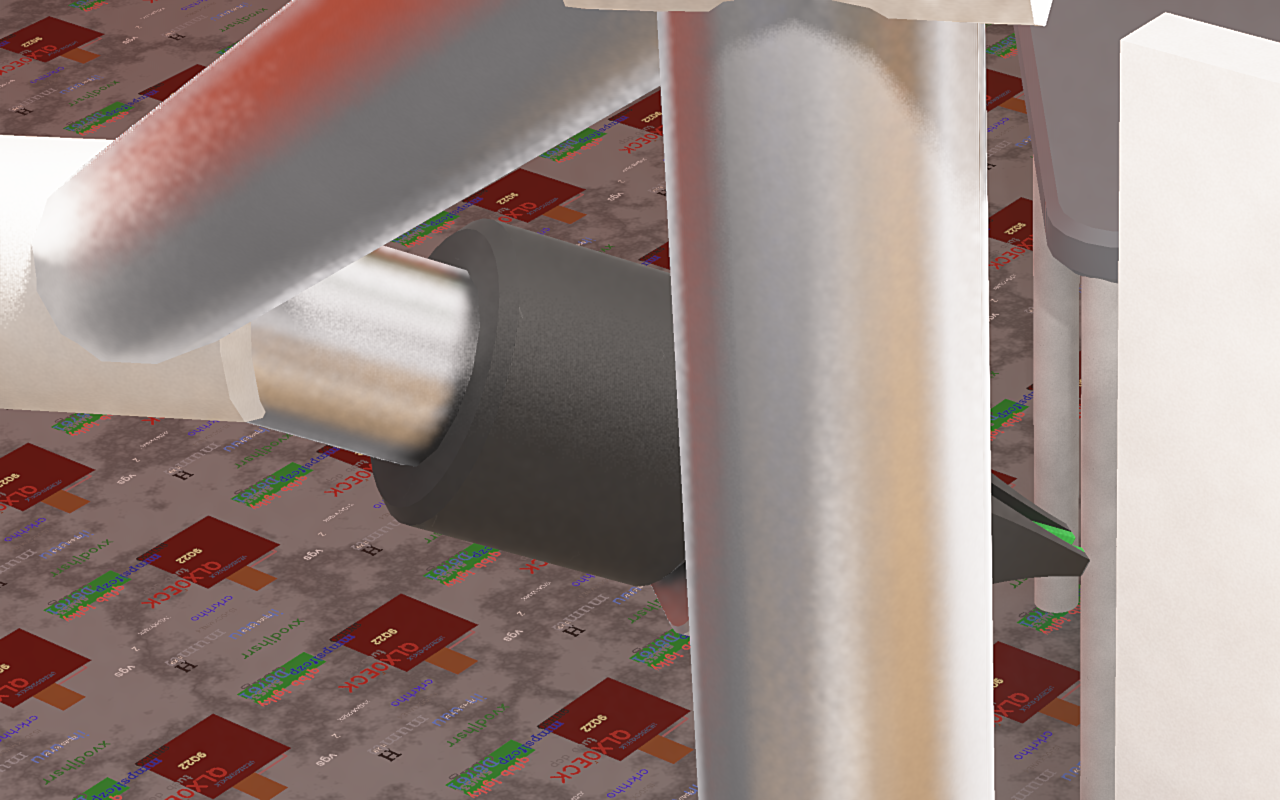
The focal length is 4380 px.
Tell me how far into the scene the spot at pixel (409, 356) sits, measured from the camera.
roughly 34.0in
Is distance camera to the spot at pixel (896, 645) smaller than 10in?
no
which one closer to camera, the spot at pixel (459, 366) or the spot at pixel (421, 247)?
the spot at pixel (459, 366)
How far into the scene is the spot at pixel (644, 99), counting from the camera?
roughly 136.7in
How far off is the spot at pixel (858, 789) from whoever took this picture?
roughly 23.5in
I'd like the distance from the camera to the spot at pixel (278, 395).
roughly 33.8in
